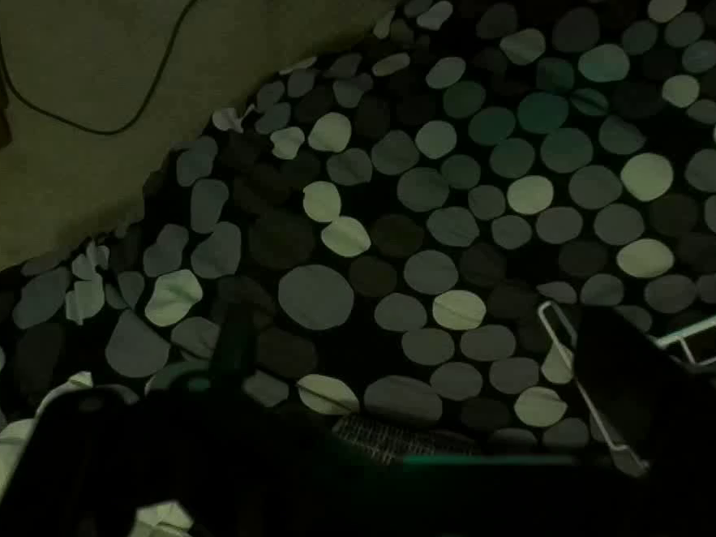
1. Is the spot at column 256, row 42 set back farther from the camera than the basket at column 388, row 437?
yes
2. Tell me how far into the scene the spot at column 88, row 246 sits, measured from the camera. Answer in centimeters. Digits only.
93.6
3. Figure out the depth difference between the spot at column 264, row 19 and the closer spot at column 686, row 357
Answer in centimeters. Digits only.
67.9
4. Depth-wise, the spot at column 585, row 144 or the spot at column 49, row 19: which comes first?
spot at column 585, row 144
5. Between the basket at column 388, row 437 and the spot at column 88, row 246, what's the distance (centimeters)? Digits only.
59.6
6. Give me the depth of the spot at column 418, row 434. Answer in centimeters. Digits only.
67.0
